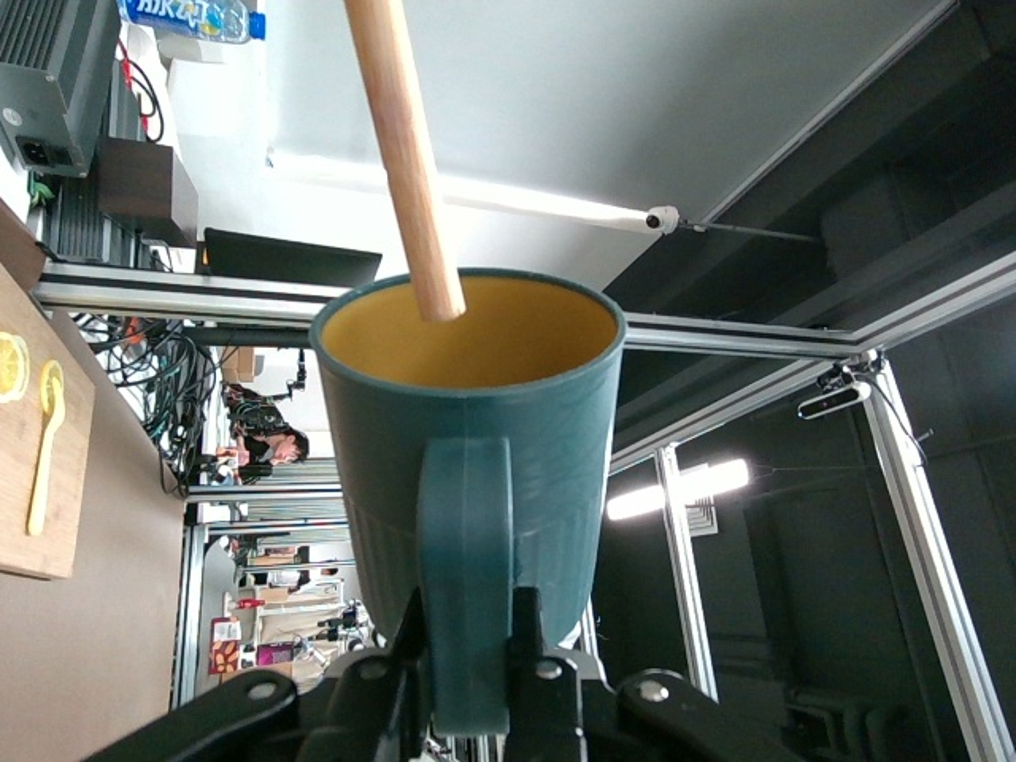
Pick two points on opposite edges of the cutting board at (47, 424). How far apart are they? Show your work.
True size ≈ 26.6 cm
Edges: (47, 324), (47, 577)
Size in the image = 577 - 324 = 253 px
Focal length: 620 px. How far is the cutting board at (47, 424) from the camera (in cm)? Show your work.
Depth = focal length × true size / size in the image = 620 × 26.6 / 253 = 65.2 cm
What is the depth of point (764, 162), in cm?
370.1
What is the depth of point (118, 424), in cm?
98.2
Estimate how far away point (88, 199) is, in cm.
68.2
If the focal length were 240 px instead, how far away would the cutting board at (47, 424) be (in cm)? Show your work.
Depth = focal length × true size / size in the image = 240 × 26.6 / 253 = 25.2 cm
